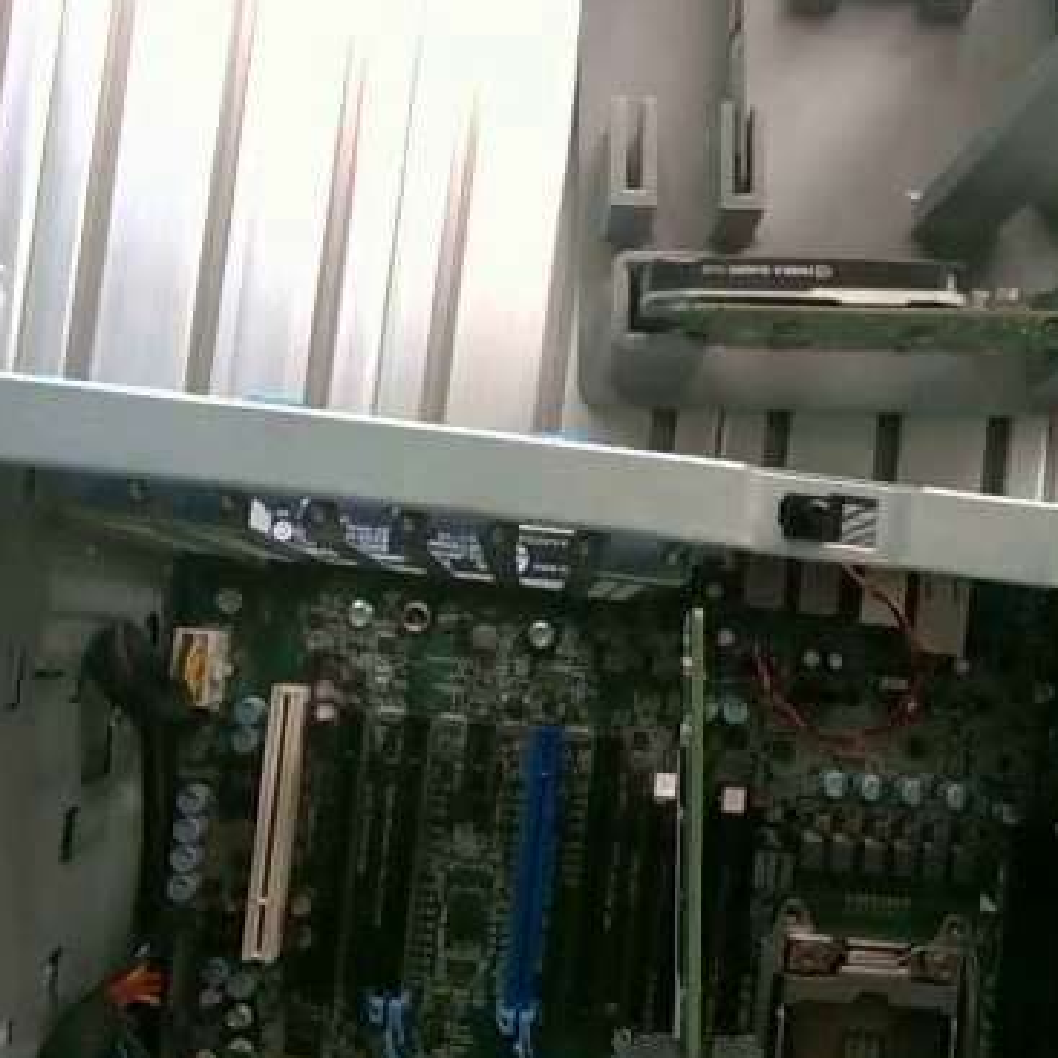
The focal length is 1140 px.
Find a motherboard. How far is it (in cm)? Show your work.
Pixel: (425, 886)
Endpoints: (166, 909), (1002, 901)
Size in the image = √((1002 - 166)² + (909 - 901)²) = 836 px
Actual size ≈ 27.3 cm
Depth = focal length × actual size / size in the image = 1140 × 27.3 / 836 = 37.2 cm
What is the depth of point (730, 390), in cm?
39.4
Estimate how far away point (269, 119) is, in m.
0.383
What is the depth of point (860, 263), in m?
0.319
